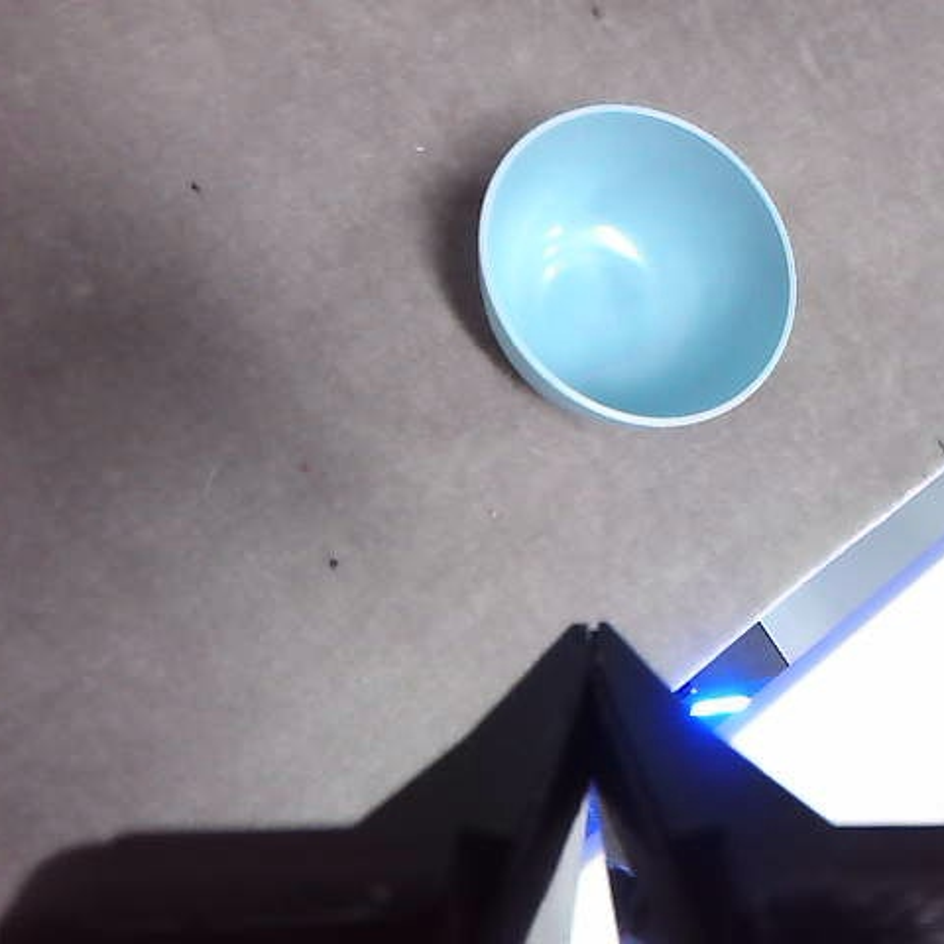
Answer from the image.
### how far do the fingers have to go forward to get to the bowl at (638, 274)
[A] 0.27 m [B] 1.21 m [C] 0.57 m
[A] 0.27 m

### How far do the fingertips need to slide left or right to match up with the bowl in m? Roughly is fine.
Right 0.02 m.

### As seen by the hand camera, should the hand move up or down to line up on the bowl?
[A] down [B] up
[B] up

